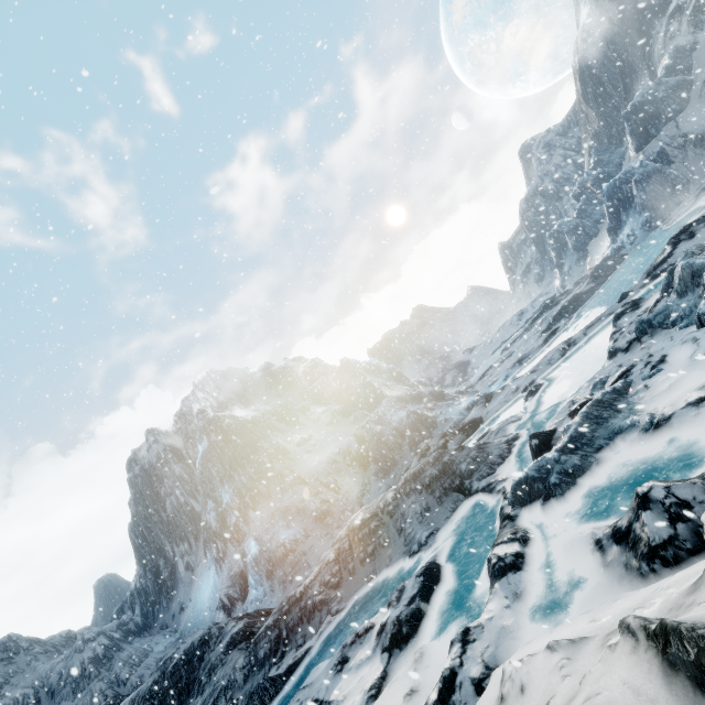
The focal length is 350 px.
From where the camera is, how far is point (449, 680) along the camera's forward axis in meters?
4.97

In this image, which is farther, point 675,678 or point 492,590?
point 492,590

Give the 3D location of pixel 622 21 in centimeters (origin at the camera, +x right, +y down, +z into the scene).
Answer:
(3409, -4173, 4444)

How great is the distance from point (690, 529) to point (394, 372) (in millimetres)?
44873

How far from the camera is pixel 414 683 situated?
229 inches

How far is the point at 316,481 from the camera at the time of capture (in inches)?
1178

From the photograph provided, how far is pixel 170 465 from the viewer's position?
4544 centimetres

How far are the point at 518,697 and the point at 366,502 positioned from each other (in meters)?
23.5

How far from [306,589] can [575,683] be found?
1317 cm

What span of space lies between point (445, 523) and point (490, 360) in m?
53.4

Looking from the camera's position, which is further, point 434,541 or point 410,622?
point 434,541

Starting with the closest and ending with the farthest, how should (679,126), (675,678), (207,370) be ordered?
1. (675,678)
2. (679,126)
3. (207,370)

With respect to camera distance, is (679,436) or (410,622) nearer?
(679,436)

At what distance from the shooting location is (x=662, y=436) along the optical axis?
20.7ft

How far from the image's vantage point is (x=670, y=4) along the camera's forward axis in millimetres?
37406

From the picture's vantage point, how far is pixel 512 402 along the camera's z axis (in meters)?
18.3

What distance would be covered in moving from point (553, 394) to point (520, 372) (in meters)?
10.4

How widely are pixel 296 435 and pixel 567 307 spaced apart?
1176 inches

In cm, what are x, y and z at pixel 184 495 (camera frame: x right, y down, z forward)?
(-2031, 1725, 4262)

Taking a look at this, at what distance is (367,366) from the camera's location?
5031 cm

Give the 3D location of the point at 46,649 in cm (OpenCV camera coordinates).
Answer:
(-2480, 2408, 2859)

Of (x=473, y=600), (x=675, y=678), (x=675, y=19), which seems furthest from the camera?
(x=675, y=19)

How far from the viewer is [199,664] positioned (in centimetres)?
1445
